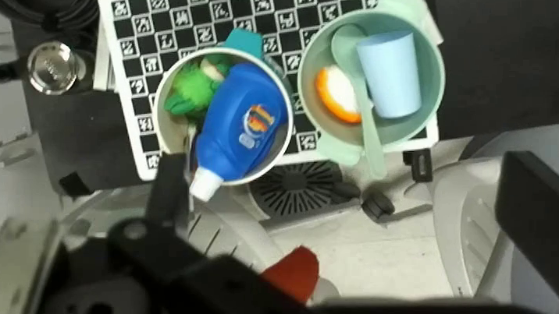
**Compute the depth of pixel x=62, y=291 in camera coordinates. Give it in m.**
0.108 m

**Which one is farther, camera-wise: pixel x=97, y=153 or pixel x=302, y=24?**
Pixel x=97, y=153

**So how far away from us is pixel x=73, y=107 in this picture, in m?**
0.687 m

**Answer this for the image: pixel x=310, y=66 closer to the camera than pixel x=389, y=281? Answer yes or no.**
Yes

**How far away from the viewer does pixel x=115, y=168 sit, in m?**
0.696 m

**What distance is there between pixel x=310, y=66 and pixel x=115, y=168, in m?**
0.304 m

